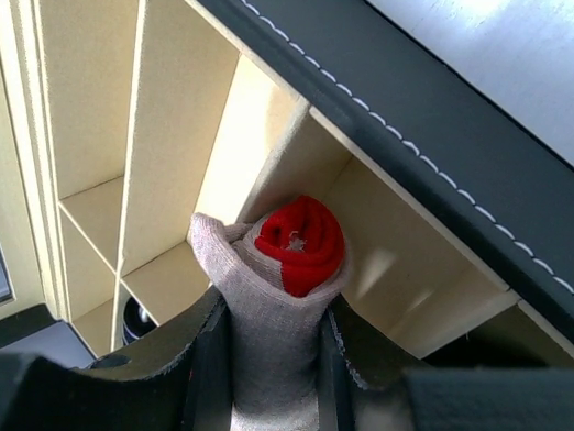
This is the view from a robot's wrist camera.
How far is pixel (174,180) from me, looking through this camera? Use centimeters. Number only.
19.6
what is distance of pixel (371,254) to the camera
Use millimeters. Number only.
159
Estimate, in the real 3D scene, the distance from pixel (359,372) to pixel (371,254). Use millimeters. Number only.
93
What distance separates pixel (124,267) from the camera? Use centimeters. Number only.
22.2
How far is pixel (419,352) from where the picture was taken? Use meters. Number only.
0.108
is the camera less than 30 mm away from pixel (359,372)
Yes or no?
No
